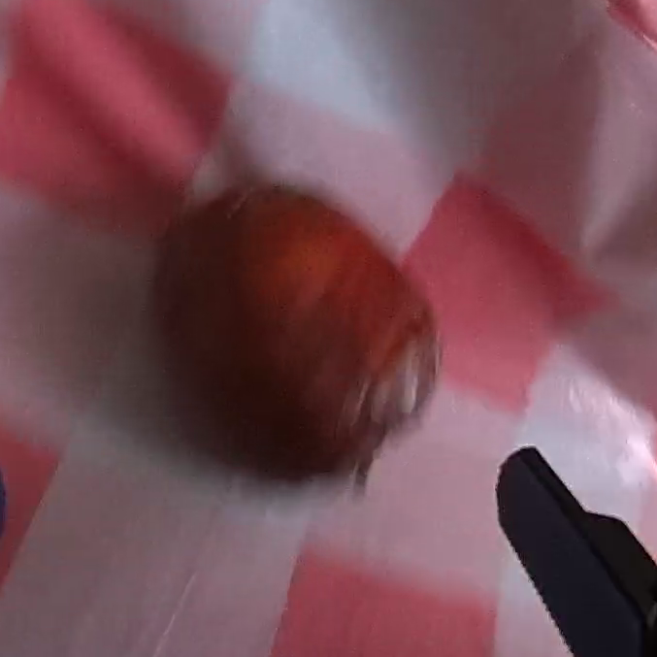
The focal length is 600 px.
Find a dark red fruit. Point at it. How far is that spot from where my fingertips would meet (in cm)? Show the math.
Where the fingertips would meet: at (252, 447), depth ≈ 13.1 cm
Dark red fruit: at (296, 331), depth ≈ 11.5 cm
Forward = object depth - fingertip depth = 11.5 - 13.1 = -1.6 cm
Right of the fingertips ≈ 0.8 cm
Down from the fingertips ≈ -2.7 cm
Straight-line distance = √(forward² + right² + down²) = √((-1.6)² + 0.8² + (-2.7)²) = 3.2 cm
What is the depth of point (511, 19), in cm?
10.1
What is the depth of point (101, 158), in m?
0.150
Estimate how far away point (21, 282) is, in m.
0.152
